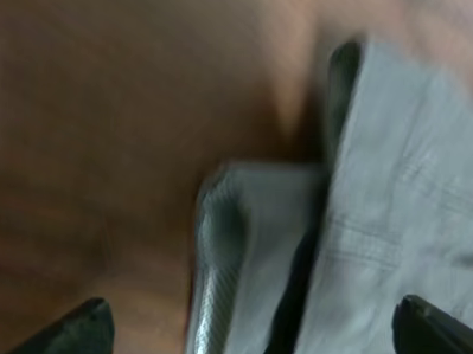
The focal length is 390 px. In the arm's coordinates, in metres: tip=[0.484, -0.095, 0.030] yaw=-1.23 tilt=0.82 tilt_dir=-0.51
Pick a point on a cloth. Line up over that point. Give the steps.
Cloth: pixel (445, 233)
Spot straight below the gripper: (175, 286)
Offset right in the picture ~ 0.176 m
Offset up in the picture ~ 0.009 m
Picture right, in the arm's axes = (cos(yaw), sin(yaw)) = (cos(-1.23), sin(-1.23)) = (0.334, -0.942)
Picture up, in the arm's axes = (-sin(yaw), cos(yaw)) = (0.942, 0.334)
Move = offset right * picture right + offset up * picture up = 0.176 * (0.334, -0.942) + 0.009 * (0.942, 0.334) = (0.067, -0.163) m
Goal = tip + move = (0.484, -0.095) + (0.067, -0.163) = (0.551, -0.258) m
Length of the move = sqrt(0.067**2 + (-0.163)**2) = 0.176 m
Lined up before the move (within 0.02 m)? 0.176 >= 0.02, so no
